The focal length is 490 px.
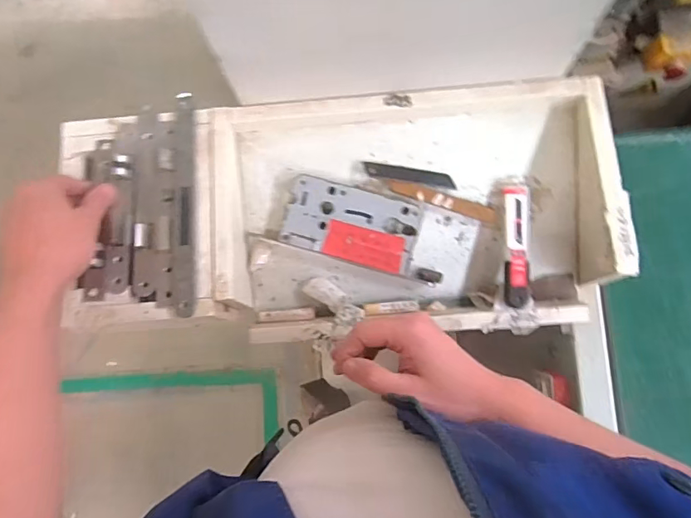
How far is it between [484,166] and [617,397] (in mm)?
416

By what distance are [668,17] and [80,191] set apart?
3.385 feet

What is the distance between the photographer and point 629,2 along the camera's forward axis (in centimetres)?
81.6

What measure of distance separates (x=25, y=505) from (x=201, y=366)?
1.51 m

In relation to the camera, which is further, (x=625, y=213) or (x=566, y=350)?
(x=566, y=350)

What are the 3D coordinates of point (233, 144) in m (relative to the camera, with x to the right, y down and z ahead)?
(-0.120, -0.122, 0.525)

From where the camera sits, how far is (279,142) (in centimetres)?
53.4

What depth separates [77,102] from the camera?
1.94 meters

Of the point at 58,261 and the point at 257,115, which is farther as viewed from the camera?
the point at 257,115

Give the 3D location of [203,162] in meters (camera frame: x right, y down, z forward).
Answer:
(-0.145, -0.099, 0.500)

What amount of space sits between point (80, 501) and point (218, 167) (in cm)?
150.0

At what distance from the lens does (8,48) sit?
1.87 metres

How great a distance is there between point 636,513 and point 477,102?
419 millimetres

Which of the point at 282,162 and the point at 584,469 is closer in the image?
the point at 584,469

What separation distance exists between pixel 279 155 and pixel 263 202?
0.176ft

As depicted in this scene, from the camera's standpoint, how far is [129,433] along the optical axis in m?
1.64

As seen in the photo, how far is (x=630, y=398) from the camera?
27.35 inches

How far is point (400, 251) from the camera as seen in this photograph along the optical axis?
1.719 feet

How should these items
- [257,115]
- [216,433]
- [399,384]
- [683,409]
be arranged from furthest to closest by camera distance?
[216,433] → [683,409] → [257,115] → [399,384]

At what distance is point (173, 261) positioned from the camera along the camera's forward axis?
480 millimetres

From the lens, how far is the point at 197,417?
5.680 ft

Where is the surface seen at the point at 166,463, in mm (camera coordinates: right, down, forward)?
(-609, 696, 1668)

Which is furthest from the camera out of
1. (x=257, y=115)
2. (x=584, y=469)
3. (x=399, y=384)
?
(x=257, y=115)
